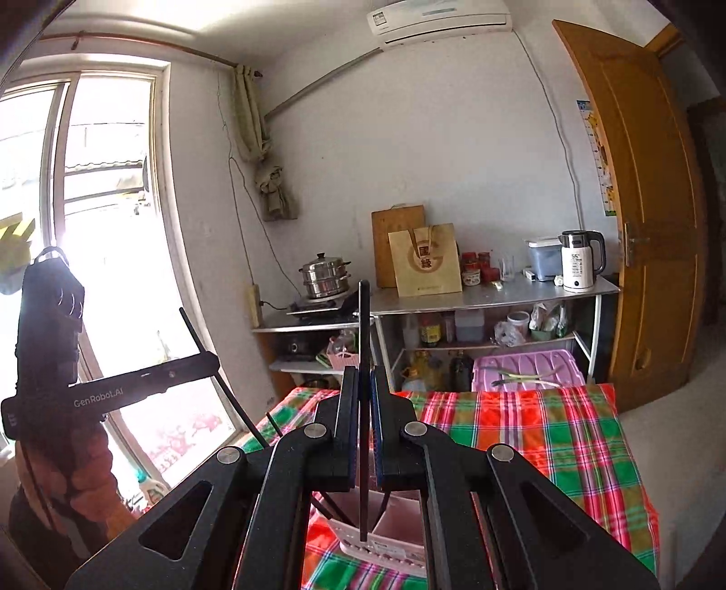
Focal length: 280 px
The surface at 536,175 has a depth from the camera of 115 cm.
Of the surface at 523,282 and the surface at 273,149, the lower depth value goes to the surface at 523,282.
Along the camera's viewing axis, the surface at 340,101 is 140 cm out.
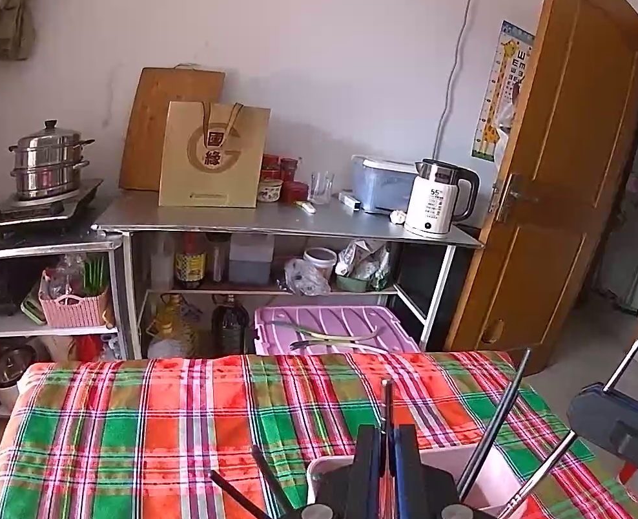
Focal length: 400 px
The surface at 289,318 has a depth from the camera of 142 cm.
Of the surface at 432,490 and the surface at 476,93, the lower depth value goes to the surface at 432,490.
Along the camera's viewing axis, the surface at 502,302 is 148 cm out.
